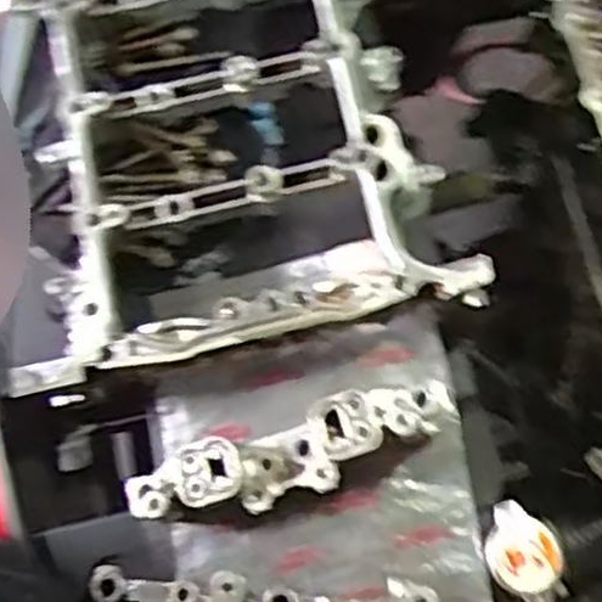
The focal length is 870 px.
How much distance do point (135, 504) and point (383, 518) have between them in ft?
0.489

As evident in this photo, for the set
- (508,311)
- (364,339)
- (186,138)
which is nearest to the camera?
(364,339)

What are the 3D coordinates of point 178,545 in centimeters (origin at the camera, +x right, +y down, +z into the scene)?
(-7.5, 15.1, 54.6)

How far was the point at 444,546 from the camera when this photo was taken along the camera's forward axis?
508 mm

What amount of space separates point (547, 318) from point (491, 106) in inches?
11.67

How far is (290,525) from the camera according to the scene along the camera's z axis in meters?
0.529

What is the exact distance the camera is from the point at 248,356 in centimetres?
55.7

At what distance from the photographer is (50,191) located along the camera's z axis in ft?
2.061

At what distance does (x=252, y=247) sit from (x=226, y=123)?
92mm

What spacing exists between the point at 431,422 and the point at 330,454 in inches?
2.47

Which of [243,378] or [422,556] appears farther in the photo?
[243,378]

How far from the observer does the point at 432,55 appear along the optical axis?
1.195 meters

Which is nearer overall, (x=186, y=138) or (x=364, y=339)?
(x=364, y=339)

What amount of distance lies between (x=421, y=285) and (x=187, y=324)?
0.142 metres

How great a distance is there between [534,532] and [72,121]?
0.393 metres

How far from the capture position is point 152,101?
1.923ft

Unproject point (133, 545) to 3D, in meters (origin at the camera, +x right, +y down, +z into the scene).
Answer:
(-0.103, 0.151, 0.549)

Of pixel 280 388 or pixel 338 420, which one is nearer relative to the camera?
pixel 338 420

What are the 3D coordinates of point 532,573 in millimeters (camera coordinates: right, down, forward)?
(133, 158, 489)

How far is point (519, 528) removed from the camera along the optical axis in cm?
49.3

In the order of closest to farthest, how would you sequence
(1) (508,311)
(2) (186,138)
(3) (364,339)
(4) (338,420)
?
(4) (338,420), (3) (364,339), (2) (186,138), (1) (508,311)

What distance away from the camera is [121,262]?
601mm

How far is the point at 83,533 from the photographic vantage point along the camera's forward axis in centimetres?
55.5
